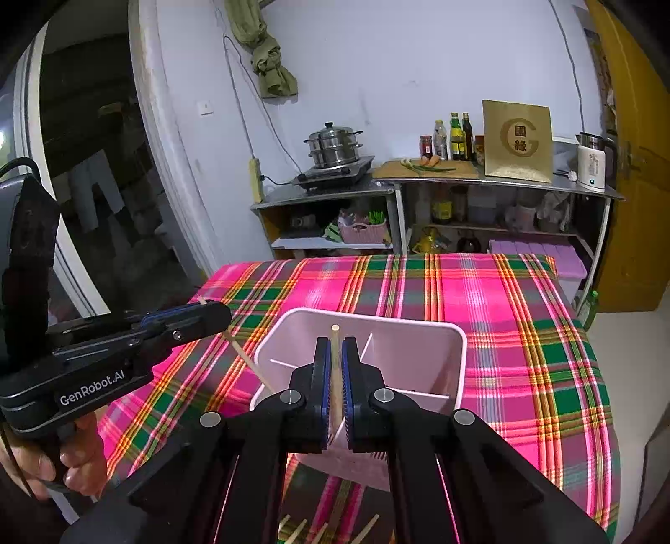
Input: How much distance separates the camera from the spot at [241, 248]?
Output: 1254mm
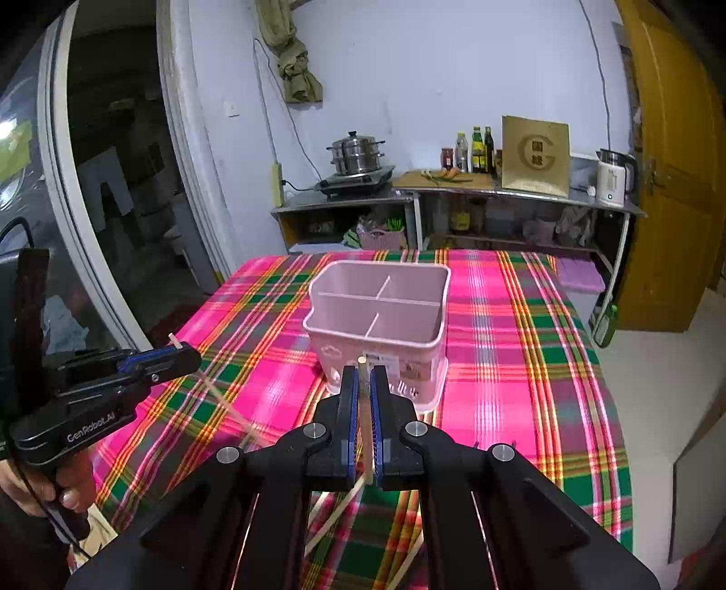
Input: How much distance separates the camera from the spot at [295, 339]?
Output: 451mm
